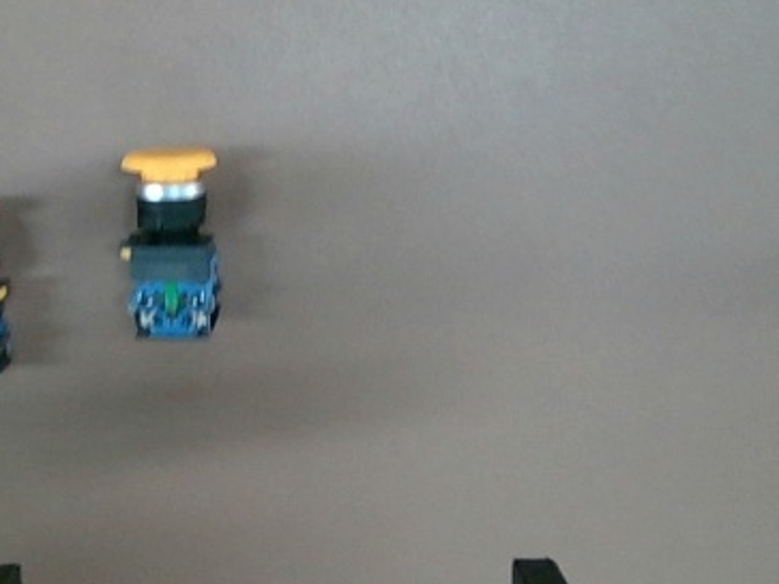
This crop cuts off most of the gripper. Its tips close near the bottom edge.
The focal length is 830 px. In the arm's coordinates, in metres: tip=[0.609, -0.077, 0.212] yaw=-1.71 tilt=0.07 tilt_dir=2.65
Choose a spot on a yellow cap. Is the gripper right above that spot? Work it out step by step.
Yellow cap: at (157, 164)
Where the gripper would land: (304, 320)
Offset right in the image ≈ -0.058 m
Offset up in the image ≈ 0.073 m
Image right, in the arm's axes = (cos(yaw), sin(yaw)) = (cos(-1.71), sin(-1.71)) = (-0.139, -0.990)
Image up, in the arm's axes = (-sin(yaw), cos(yaw)) = (0.990, -0.139)
Move = offset right × image right + offset up × image up = -0.058 × (-0.139, -0.990) + 0.073 × (0.990, -0.139) = (0.080, 0.047) m
Goal = tip + move = (0.609, -0.077) + (0.080, 0.047) = (0.689, -0.030) m
Distance to move = √(0.080² + 0.047²) = 0.093 m
Lined up (within 0.02 m)? 0.093 ≥ 0.02, so no
